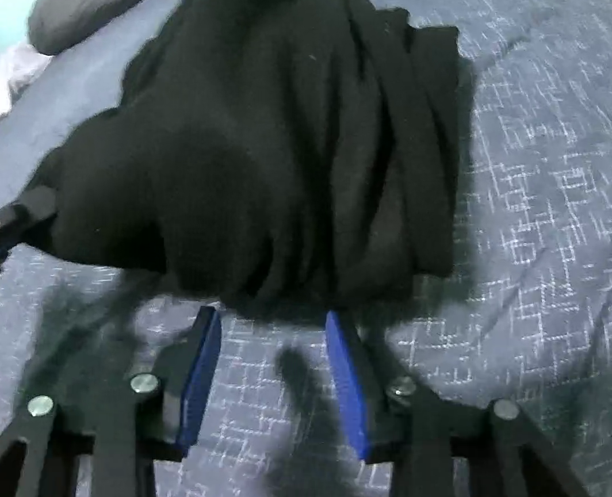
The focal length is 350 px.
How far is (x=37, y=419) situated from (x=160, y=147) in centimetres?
9.7

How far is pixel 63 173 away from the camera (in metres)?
0.15

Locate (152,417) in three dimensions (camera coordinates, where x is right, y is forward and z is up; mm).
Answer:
(-34, 68, -39)

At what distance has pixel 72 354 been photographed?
0.20 metres

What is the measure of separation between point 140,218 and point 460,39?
0.802ft

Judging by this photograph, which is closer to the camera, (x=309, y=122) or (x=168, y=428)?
(x=168, y=428)

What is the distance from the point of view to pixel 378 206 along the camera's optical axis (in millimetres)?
126

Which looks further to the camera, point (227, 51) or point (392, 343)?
point (392, 343)

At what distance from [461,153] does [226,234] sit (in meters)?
0.13

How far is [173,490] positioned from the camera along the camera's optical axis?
0.14m

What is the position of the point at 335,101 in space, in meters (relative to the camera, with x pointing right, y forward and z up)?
(0.012, 0.125, 0.054)

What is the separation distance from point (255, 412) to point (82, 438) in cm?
10.0

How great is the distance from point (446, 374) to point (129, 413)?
11.5cm

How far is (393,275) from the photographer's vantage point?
127mm

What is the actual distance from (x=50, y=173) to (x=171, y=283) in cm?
9.6

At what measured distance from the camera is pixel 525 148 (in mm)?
157

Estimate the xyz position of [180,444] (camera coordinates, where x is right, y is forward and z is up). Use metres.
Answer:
(-0.025, 0.064, -0.042)

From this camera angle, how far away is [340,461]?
0.12m

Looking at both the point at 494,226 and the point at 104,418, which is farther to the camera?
the point at 494,226

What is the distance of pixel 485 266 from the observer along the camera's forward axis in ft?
0.48

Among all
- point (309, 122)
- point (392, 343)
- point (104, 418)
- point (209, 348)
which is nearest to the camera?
point (104, 418)

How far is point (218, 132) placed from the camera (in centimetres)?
11.4

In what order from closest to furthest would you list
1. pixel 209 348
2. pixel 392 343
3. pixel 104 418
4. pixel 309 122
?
pixel 104 418 < pixel 209 348 < pixel 309 122 < pixel 392 343
